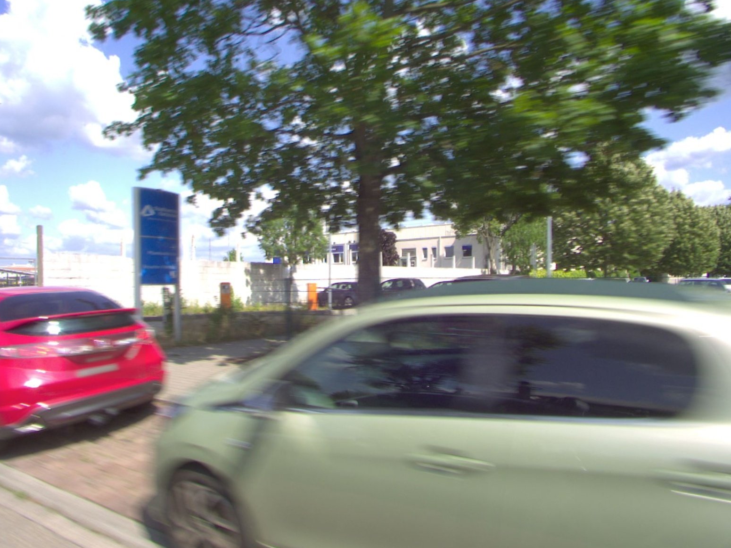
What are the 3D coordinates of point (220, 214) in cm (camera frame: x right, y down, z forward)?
(-338, -133, 1056)

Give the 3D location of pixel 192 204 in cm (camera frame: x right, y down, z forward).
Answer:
(-328, -127, 856)

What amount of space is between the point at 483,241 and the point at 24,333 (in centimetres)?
4432

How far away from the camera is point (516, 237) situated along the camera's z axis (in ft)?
133

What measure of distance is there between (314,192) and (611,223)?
19.8 metres

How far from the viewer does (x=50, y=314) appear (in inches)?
183

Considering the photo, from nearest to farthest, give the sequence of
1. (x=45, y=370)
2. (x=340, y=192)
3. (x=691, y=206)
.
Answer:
1. (x=45, y=370)
2. (x=340, y=192)
3. (x=691, y=206)

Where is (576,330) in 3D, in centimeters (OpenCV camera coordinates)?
(78, 20, 178)

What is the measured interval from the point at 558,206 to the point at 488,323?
31.5 feet

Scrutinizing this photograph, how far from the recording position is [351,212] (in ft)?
43.3

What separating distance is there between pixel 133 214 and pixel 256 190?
8.47 ft

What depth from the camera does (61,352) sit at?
3886mm

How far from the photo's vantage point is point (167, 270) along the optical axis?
387 inches

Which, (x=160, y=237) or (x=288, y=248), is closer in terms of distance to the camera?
(x=160, y=237)

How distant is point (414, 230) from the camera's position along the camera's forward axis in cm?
6798

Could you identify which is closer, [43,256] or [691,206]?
[43,256]

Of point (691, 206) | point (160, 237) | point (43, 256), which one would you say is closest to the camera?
point (160, 237)

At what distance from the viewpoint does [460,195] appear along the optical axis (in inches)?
286

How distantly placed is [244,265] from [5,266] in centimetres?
1071

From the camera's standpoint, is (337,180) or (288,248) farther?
(288,248)

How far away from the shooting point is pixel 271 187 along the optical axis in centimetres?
1143

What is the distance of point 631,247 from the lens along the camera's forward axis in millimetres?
22312

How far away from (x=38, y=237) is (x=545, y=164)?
18.3 m
